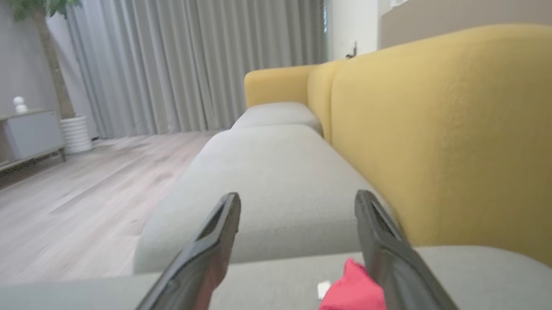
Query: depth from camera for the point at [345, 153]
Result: 119.2 cm
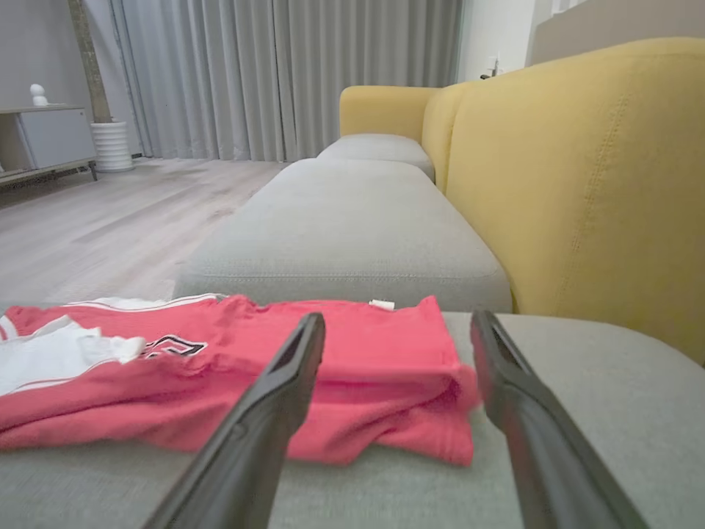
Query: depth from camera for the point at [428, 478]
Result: 19.8 cm
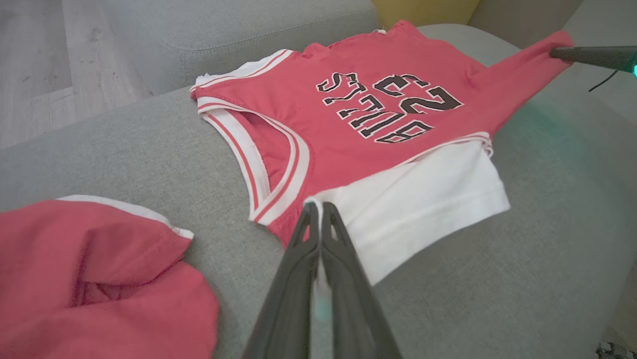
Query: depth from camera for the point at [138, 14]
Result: 47.4 cm
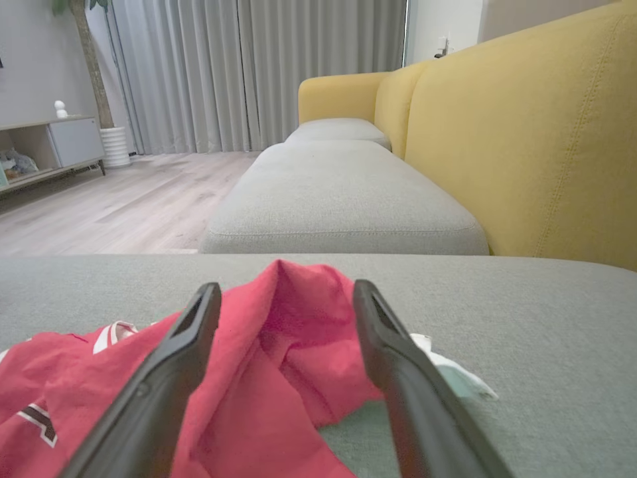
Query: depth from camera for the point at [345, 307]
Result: 19.2 cm
